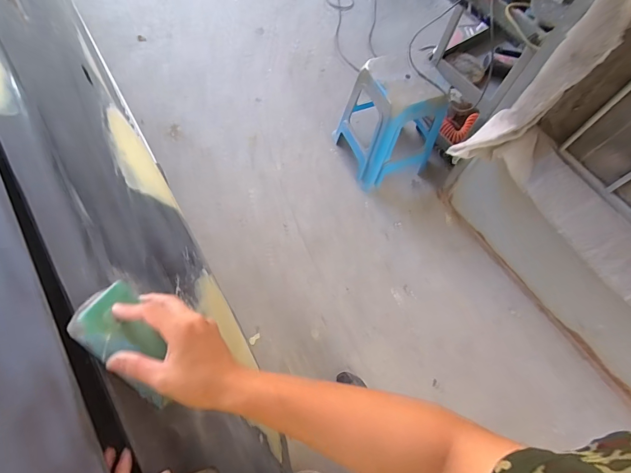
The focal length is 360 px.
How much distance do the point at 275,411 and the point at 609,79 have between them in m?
1.123

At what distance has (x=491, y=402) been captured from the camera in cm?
133.1

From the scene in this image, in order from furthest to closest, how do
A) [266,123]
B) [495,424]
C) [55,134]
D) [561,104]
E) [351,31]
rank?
[351,31]
[266,123]
[495,424]
[561,104]
[55,134]

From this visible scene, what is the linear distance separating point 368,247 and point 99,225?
119.4 cm

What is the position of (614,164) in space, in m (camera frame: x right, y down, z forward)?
(0.837, -0.201, 0.992)

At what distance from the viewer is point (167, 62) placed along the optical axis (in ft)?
6.087

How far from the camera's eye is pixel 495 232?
1.431 m

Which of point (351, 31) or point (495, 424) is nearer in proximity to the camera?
point (495, 424)

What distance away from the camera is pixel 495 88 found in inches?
53.64

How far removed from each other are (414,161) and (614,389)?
1.182 meters

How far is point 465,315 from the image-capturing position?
144.8cm

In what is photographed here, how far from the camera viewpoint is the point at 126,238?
50.7 centimetres

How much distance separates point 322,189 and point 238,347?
3.563ft

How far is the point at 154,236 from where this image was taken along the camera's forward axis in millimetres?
569

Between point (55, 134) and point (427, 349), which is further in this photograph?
point (427, 349)

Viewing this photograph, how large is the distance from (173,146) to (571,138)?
1535 millimetres

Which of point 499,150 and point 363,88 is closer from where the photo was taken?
point 499,150

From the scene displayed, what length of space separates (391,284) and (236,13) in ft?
5.844

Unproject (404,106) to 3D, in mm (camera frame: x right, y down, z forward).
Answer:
(330, -482, 1314)

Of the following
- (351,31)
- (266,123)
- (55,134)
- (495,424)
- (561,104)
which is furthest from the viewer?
(351,31)

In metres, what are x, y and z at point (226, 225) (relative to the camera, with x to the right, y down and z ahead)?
(-0.370, -0.044, 1.473)

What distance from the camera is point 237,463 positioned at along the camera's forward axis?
1.630ft

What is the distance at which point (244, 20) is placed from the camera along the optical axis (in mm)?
2044
